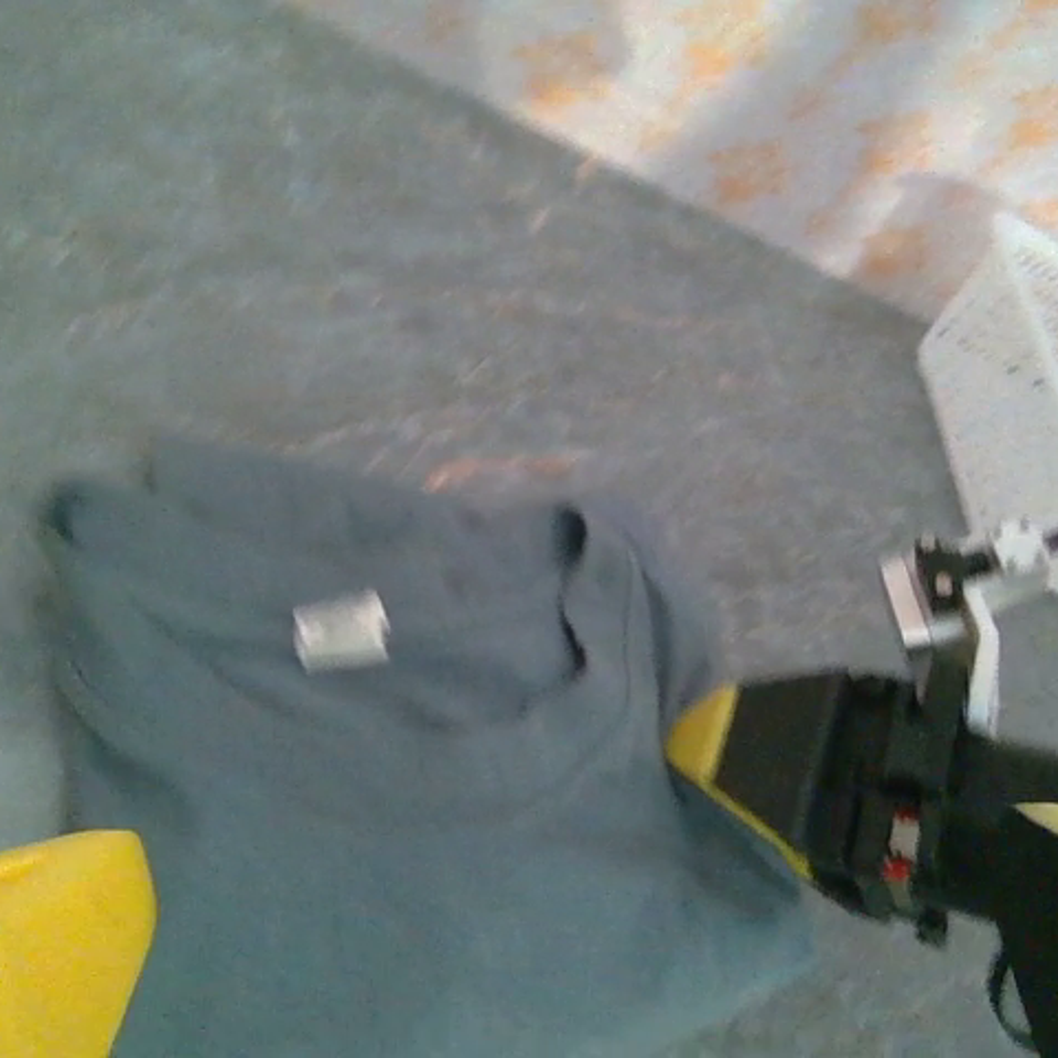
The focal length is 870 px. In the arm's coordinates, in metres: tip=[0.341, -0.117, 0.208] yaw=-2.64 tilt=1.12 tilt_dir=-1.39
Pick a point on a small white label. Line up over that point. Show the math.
Small white label: at (340, 631)
Going straight down, the gripper lands at: (189, 989)
Error right in the picture ≈ 0.027 m
Error up in the picture ≈ 0.111 m
Picture right, in the arm's axes = (cos(yaw), sin(yaw)) = (cos(-2.64), sin(-2.64)) = (-0.877, -0.481)
Picture up, in the arm's axes = (-sin(yaw), cos(yaw)) = (0.481, -0.877)
Move = error right × picture right + error up × picture up = 0.027 × (-0.877, -0.481) + 0.111 × (0.481, -0.877) = (0.030, -0.110) m
New position = tip + move = (0.341, -0.117) + (0.030, -0.110) = (0.371, -0.227) m
Length of the move = √(0.030² + (-0.110)²) = 0.114 m
Already lined up (within 0.02 m)? 0.114 ≥ 0.02, so no
